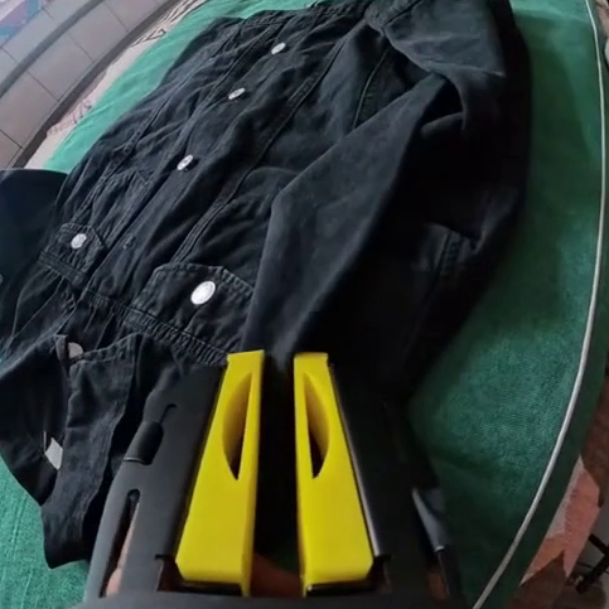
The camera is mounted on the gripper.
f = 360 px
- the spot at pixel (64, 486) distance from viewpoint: 21.4 cm.
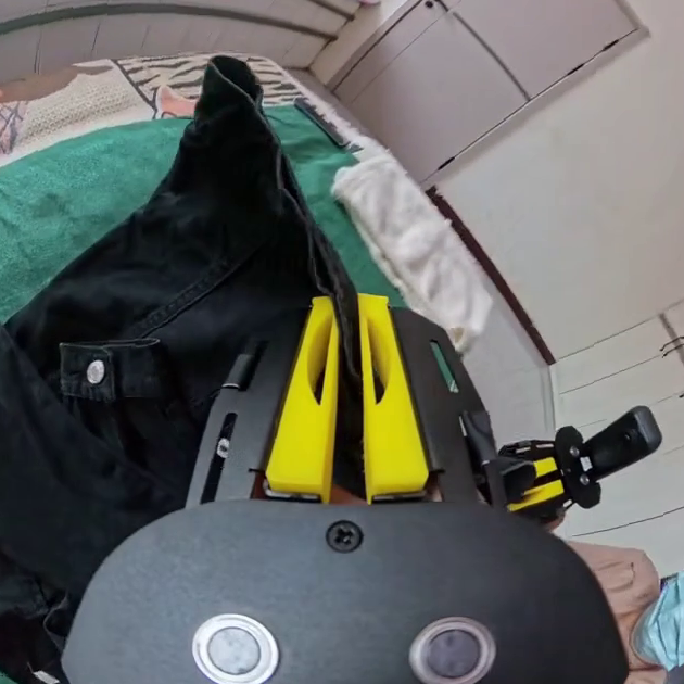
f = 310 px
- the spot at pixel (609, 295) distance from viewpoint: 224.3 cm.
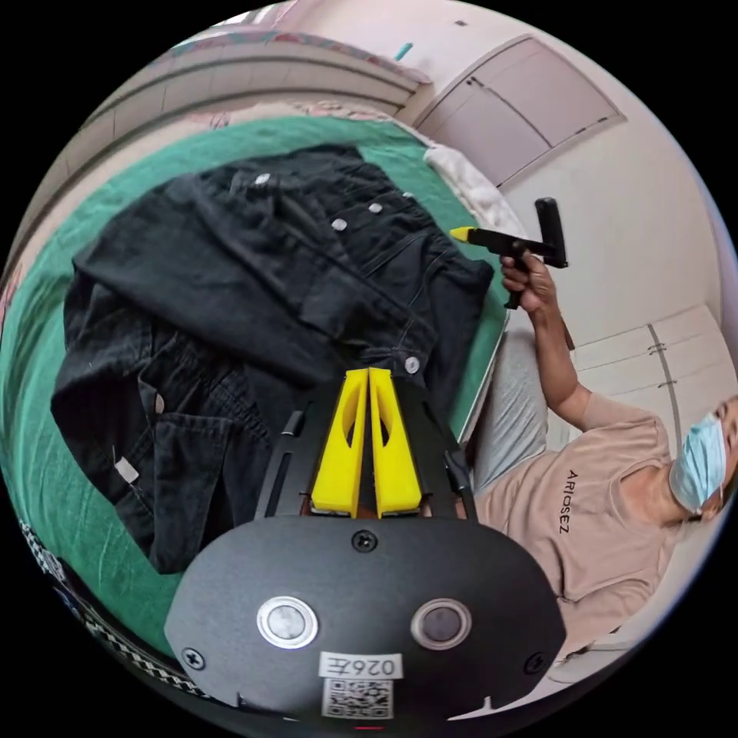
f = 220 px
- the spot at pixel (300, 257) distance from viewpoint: 25.6 cm.
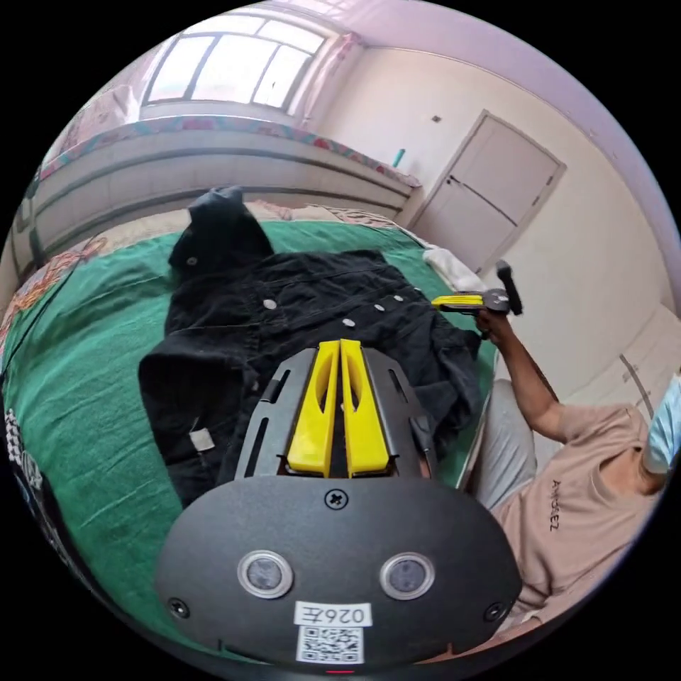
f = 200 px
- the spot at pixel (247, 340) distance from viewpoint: 30.0 cm.
